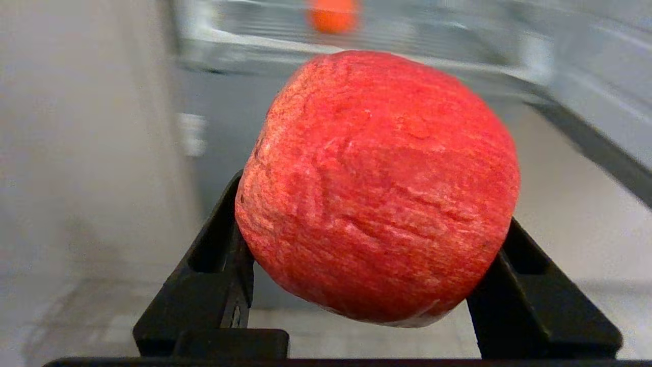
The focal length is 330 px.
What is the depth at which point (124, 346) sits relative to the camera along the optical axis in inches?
32.75

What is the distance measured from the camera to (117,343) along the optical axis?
2.727 feet
